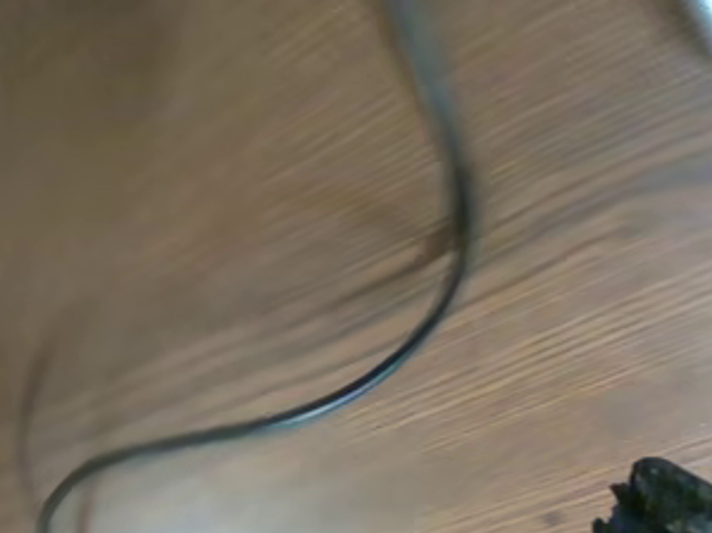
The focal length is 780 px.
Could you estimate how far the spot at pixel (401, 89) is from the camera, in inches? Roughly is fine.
I'd estimate 10 in.
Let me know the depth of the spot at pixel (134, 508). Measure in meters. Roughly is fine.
It's about 0.31 m away.
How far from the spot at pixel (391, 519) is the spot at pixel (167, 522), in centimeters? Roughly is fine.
About 9 cm, straight-line.
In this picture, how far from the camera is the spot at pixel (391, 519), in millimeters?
288 mm from the camera.
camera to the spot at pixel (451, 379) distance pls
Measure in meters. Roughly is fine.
0.27 m or so.
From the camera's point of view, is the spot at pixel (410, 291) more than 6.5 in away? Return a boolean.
true
